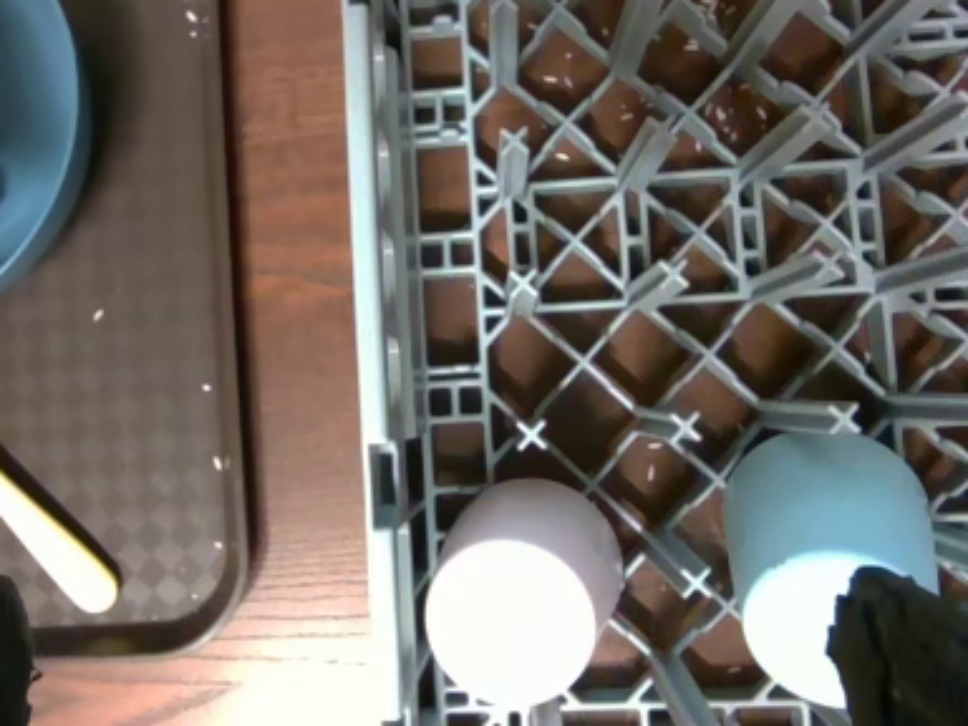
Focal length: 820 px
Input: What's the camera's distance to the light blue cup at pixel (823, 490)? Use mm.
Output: around 282 millimeters
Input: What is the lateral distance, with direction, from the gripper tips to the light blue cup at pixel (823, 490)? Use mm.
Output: 140 millimeters right
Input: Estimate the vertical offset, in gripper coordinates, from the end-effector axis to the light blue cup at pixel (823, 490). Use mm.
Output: 92 millimeters down
